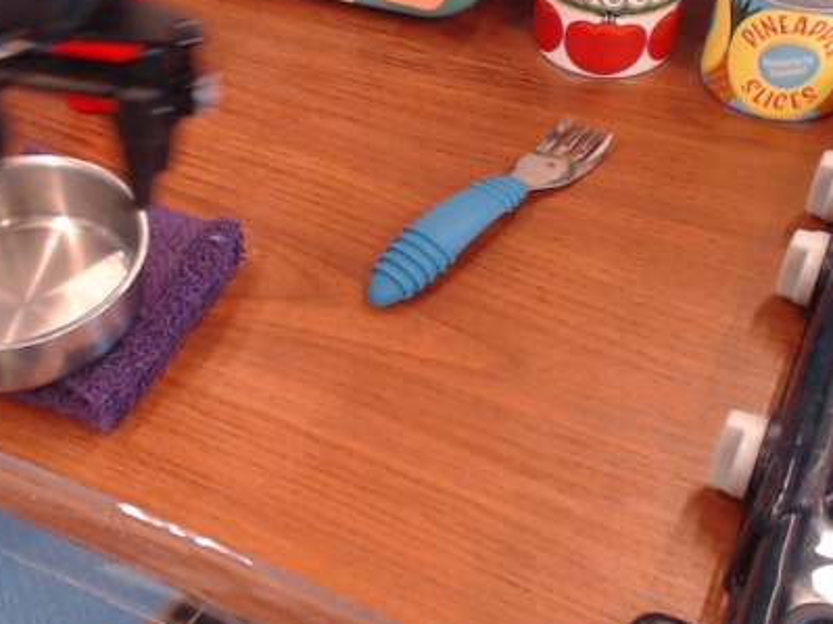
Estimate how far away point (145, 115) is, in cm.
37.9
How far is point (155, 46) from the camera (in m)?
0.38
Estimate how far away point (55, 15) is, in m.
0.37
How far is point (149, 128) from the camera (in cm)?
38.2
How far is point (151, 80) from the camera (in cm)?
37.6
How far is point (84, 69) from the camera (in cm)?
38.6
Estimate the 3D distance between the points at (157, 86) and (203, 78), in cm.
1.6
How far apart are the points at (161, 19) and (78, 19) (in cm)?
2.5
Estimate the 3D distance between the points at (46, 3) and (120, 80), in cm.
3.2
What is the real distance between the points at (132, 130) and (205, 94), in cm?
2.5
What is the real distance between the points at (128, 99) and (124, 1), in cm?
3.0
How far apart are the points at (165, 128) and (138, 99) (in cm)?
1.6
